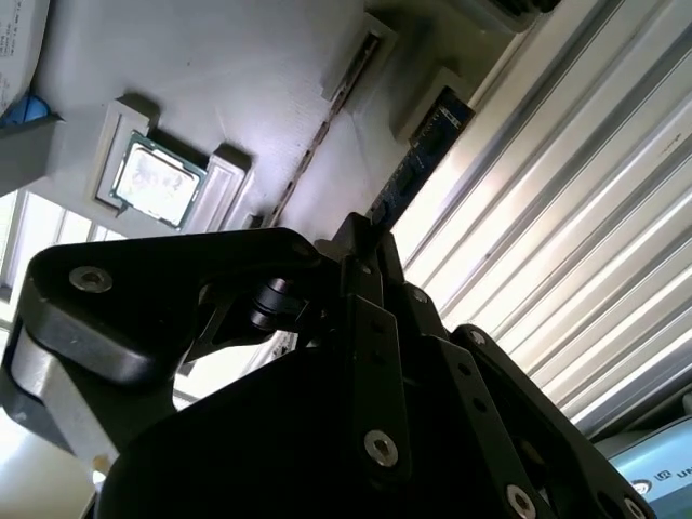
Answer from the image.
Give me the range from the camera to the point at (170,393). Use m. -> 0.073
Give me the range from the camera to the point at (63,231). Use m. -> 0.238
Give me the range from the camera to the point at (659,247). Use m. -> 0.234
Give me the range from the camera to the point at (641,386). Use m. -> 0.287
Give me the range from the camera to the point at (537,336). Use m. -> 0.267
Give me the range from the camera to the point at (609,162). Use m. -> 0.211
